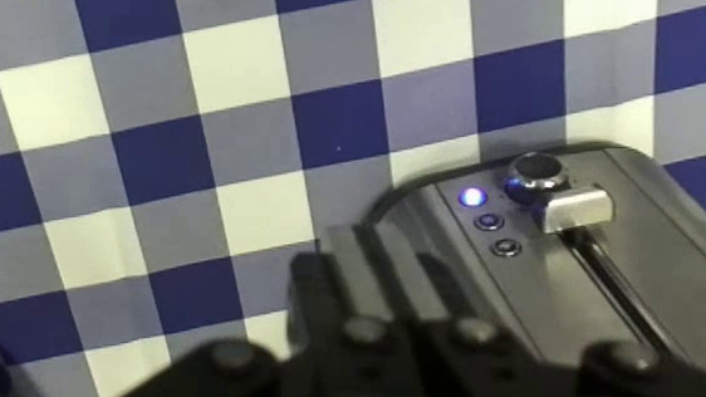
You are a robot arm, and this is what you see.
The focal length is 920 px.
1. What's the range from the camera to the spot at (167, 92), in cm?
42.6 cm from the camera.
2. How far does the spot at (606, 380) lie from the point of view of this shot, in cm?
I'd say 12.9 cm.
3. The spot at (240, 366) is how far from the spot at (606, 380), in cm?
Straight line: 4.8 cm.
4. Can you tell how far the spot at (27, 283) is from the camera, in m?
Depth: 0.456 m.
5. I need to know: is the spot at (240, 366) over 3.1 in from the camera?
yes
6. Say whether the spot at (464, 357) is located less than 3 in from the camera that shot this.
no
